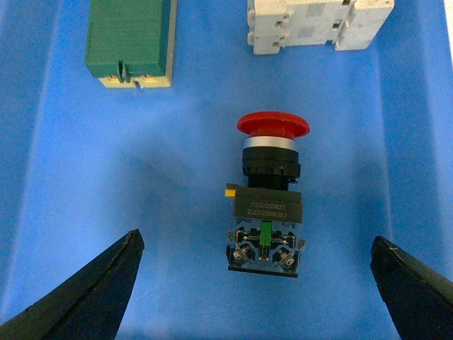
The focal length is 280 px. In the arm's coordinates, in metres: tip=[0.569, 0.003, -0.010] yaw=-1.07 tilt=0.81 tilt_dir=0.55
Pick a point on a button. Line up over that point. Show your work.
Button: pixel (269, 191)
Spot straight below the gripper: (248, 238)
Gap right in the picture ≈ 0.010 m
Gap up in the picture ≈ 0.021 m
Picture right, in the arm's axes = (cos(yaw), sin(yaw)) = (cos(-1.07), sin(-1.07)) = (0.480, -0.877)
Picture up, in the arm's axes = (-sin(yaw), cos(yaw)) = (0.877, 0.480)
Move = gap right × picture right + gap up × picture up = 0.010 × (0.480, -0.877) + 0.021 × (0.877, 0.480) = (0.023, 0.001) m
New position = tip + move = (0.569, 0.003) + (0.023, 0.001) = (0.592, 0.004) m
Distance to move = √(0.023² + 0.001²) = 0.023 m
Lined up already (within 0.02 m)? 0.023 ≥ 0.02, so no
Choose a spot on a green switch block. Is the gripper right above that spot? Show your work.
Green switch block: pixel (131, 42)
Spot straight below the gripper: (248, 238)
Gap right in the picture ≈ -0.064 m
Gap up in the picture ≈ 0.104 m
Picture right, in the arm's axes = (cos(yaw), sin(yaw)) = (cos(-1.07), sin(-1.07)) = (0.480, -0.877)
Picture up, in the arm's axes = (-sin(yaw), cos(yaw)) = (0.877, 0.480)
Move = gap right × picture right + gap up × picture up = -0.064 × (0.480, -0.877) + 0.104 × (0.877, 0.480) = (0.060, 0.106) m
New position = tip + move = (0.569, 0.003) + (0.060, 0.106) = (0.629, 0.109) m
Distance to move = √(0.060² + 0.106²) = 0.122 m
Lined up (within 0.02 m)? 0.122 ≥ 0.02, so no
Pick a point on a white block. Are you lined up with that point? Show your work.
White block: pixel (318, 25)
Spot straight below the gripper: (248, 238)
Gap right in the picture ≈ 0.041 m
Gap up in the picture ≈ 0.119 m
Picture right, in the arm's axes = (cos(yaw), sin(yaw)) = (cos(-1.07), sin(-1.07)) = (0.480, -0.877)
Picture up, in the arm's axes = (-sin(yaw), cos(yaw)) = (0.877, 0.480)
Move = gap right × picture right + gap up × picture up = 0.041 × (0.480, -0.877) + 0.119 × (0.877, 0.480) = (0.124, 0.021) m
New position = tip + move = (0.569, 0.003) + (0.124, 0.021) = (0.693, 0.024) m
Distance to move = √(0.124² + 0.021²) = 0.126 m
Lined up (within 0.02 m)? 0.126 ≥ 0.02, so no
